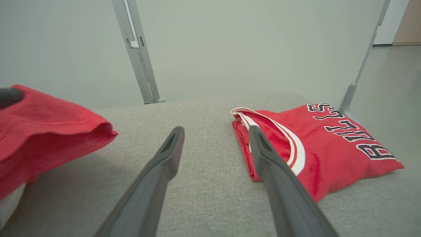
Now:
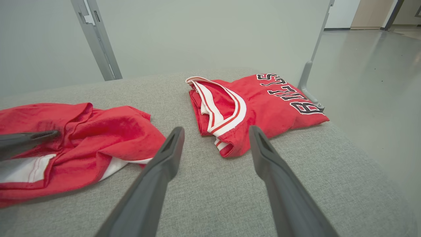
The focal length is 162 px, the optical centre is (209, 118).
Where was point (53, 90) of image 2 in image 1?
[99, 112]
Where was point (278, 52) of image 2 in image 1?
[318, 73]
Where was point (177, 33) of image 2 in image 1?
[214, 56]
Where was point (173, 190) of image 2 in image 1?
out of view
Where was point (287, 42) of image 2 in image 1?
[329, 64]
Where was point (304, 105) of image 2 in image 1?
[373, 148]
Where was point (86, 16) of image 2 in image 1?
[132, 41]
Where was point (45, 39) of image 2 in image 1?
[94, 62]
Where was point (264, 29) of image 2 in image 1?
[304, 50]
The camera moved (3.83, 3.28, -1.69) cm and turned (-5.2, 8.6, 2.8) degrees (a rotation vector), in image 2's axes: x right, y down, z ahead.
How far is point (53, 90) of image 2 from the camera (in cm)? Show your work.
In image 1: (99, 112)
Lens distortion: too large to triangulate
Depth ≈ 36.7 cm
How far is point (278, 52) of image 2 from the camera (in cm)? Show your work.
In image 1: (318, 73)
Lens distortion: small
Corrected for the turn = (318, 73) rotated by (5.2, -8.6, -2.8) degrees = (286, 57)
Shift in x = 286 − 278 = 8 px, too small to triangulate
Depth ≈ 79.3 cm
